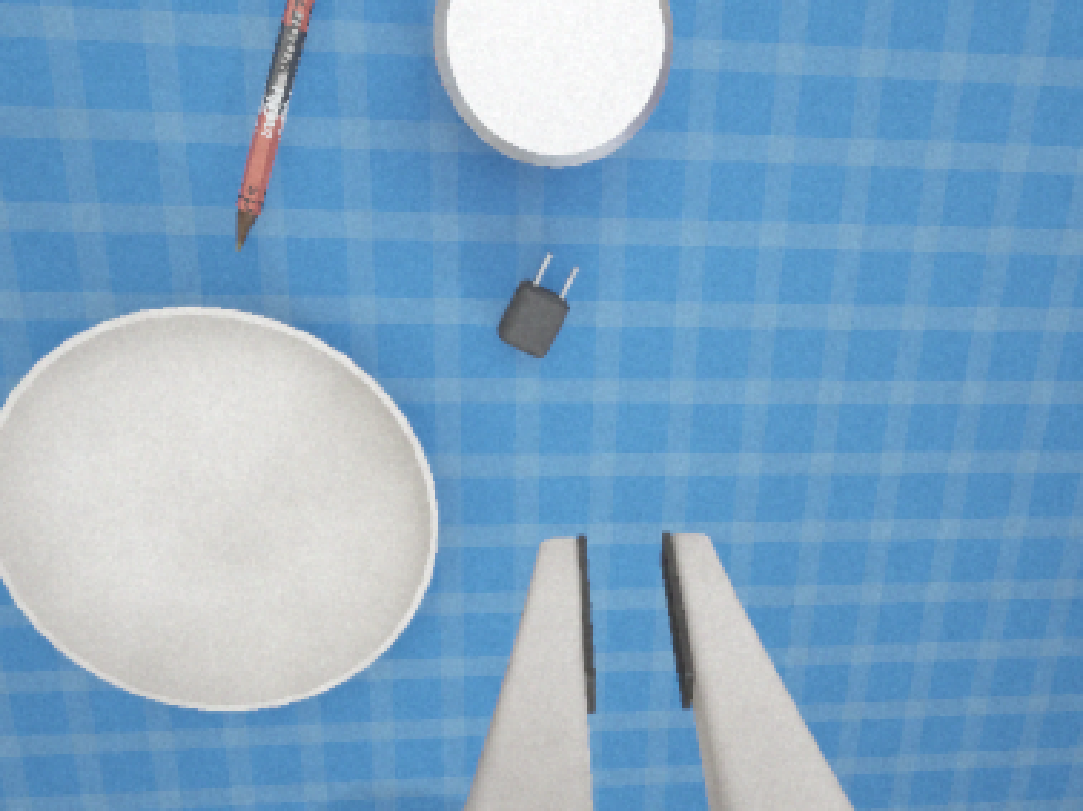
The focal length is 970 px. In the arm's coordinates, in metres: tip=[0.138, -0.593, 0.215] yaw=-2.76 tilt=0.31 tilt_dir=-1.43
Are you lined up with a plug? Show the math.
Plug: at (534, 316)
Going straight down, the gripper lands at: (523, 271)
Offset right in the image ≈ 0.003 m
Offset up in the image ≈ -0.016 m
Image right, in the arm's axes = (cos(yaw), sin(yaw)) = (cos(-2.76), sin(-2.76)) = (-0.928, -0.372)
Image up, in the arm's axes = (-sin(yaw), cos(yaw)) = (0.372, -0.928)
Move = offset right · image right + offset up · image up = 0.003 · (-0.928, -0.372) + (-0.016) · (0.372, -0.928) = (-0.009, 0.014) m
New position = tip + move = (0.138, -0.593) + (-0.009, 0.014) = (0.129, -0.579) m
Length of the move = √((-0.009)² + 0.014²) = 0.017 m
Lined up (within 0.02 m)? 0.017 < 0.02, so yes
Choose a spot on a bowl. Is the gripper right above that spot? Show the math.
Bowl: at (210, 508)
Going straight down, the gripper lands at: (523, 271)
Offset right in the image ≈ -0.147 m
Offset up in the image ≈ -0.101 m
Image right, in the arm's axes = (cos(yaw), sin(yaw)) = (cos(-2.76), sin(-2.76)) = (-0.928, -0.372)
Image up, in the arm's axes = (-sin(yaw), cos(yaw)) = (0.372, -0.928)
Move = offset right · image right + offset up · image up = -0.147 · (-0.928, -0.372) + (-0.101) · (0.372, -0.928) = (0.099, 0.148) m
New position = tip + move = (0.138, -0.593) + (0.099, 0.148) = (0.237, -0.445) m
Length of the move = √(0.099² + 0.148²) = 0.178 m
Lined up (within 0.02 m)? 0.178 ≥ 0.02, so no
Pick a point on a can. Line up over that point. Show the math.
Can: at (554, 35)
Going straight down, the gripper lands at: (523, 271)
Offset right in the image ≈ 0.008 m
Offset up in the image ≈ 0.086 m
Image right, in the arm's axes = (cos(yaw), sin(yaw)) = (cos(-2.76), sin(-2.76)) = (-0.928, -0.372)
Image up, in the arm's axes = (-sin(yaw), cos(yaw)) = (0.372, -0.928)
Move = offset right · image right + offset up · image up = 0.008 · (-0.928, -0.372) + 0.086 · (0.372, -0.928) = (0.025, -0.083) m
New position = tip + move = (0.138, -0.593) + (0.025, -0.083) = (0.163, -0.676) m
Length of the move = √(0.025² + (-0.083)²) = 0.087 m
Lined up to begin with (within 0.02 m)? 0.087 ≥ 0.02, so no
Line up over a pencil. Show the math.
Pencil: at (276, 93)
Going straight down, the gripper lands at: (523, 271)
Offset right in the image ≈ -0.094 m
Offset up in the image ≈ 0.073 m
Image right, in the arm's axes = (cos(yaw), sin(yaw)) = (cos(-2.76), sin(-2.76)) = (-0.928, -0.372)
Image up, in the arm's axes = (-sin(yaw), cos(yaw)) = (0.372, -0.928)
Move = offset right · image right + offset up · image up = -0.094 · (-0.928, -0.372) + 0.073 · (0.372, -0.928) = (0.114, -0.033) m
New position = tip + move = (0.138, -0.593) + (0.114, -0.033) = (0.252, -0.626) m
Length of the move = √(0.114² + (-0.033)²) = 0.119 m
Lined up to begin with (within 0.02 m)? 0.119 ≥ 0.02, so no
